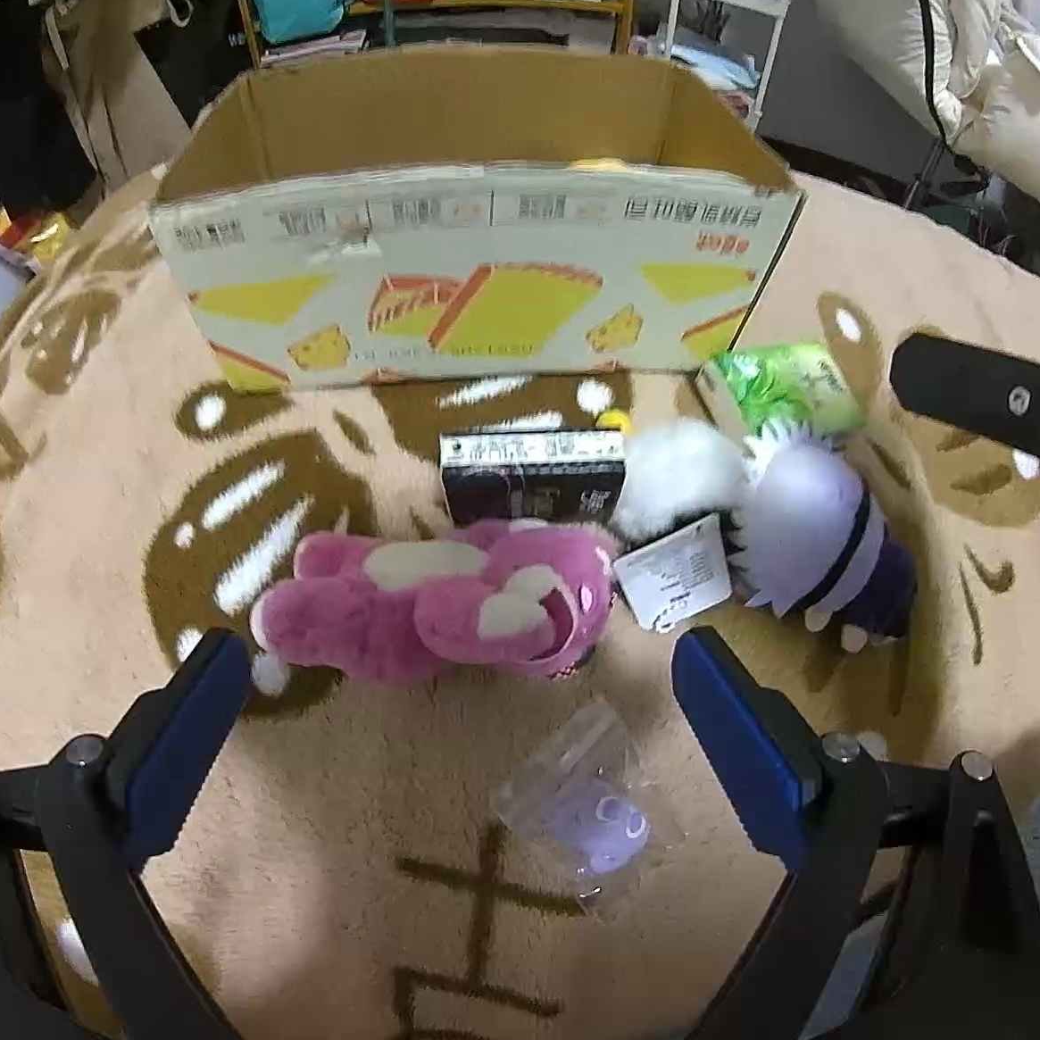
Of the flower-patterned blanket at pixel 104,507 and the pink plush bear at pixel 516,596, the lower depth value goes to the pink plush bear.
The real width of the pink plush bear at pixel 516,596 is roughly 0.044 metres.
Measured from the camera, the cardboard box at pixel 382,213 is 0.165 metres away.
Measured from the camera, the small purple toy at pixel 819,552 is 0.175 metres away.
